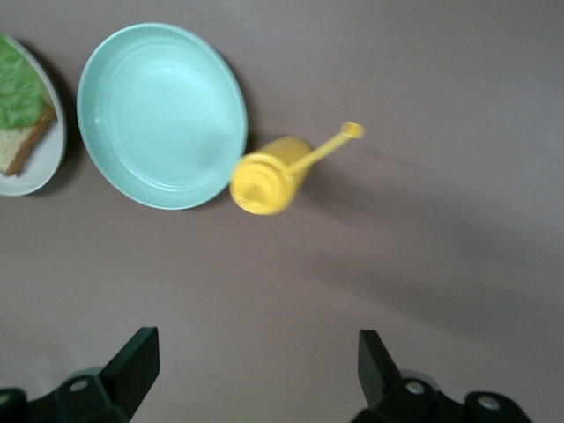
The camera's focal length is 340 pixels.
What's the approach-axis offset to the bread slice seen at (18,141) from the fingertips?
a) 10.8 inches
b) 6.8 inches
a)
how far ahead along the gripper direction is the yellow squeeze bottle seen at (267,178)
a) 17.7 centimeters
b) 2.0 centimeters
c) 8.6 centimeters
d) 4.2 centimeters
c)
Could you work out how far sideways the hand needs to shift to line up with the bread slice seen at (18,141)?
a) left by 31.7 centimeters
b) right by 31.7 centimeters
a)
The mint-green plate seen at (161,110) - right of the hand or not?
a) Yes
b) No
b)
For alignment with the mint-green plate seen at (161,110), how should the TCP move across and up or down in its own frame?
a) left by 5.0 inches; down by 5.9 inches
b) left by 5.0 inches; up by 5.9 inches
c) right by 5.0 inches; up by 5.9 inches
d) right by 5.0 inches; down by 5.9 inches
b)
